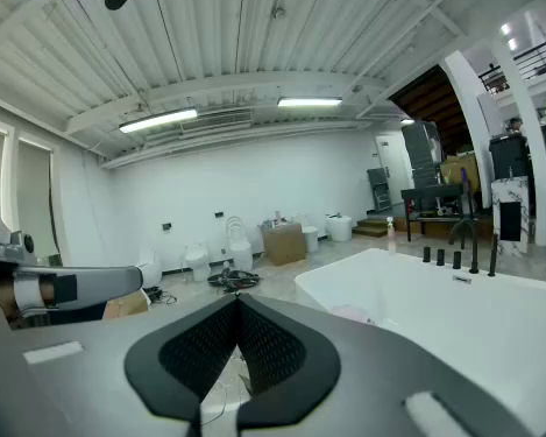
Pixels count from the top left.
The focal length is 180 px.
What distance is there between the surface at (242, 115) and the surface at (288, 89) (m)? about 0.892 m
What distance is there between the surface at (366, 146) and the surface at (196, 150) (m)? about 4.322 m
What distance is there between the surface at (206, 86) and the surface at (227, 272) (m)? about 2.629 m
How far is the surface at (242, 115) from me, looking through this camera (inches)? about 106.6 in
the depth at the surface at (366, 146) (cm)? about 441.4 cm
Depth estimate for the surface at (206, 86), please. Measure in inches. about 70.1 in
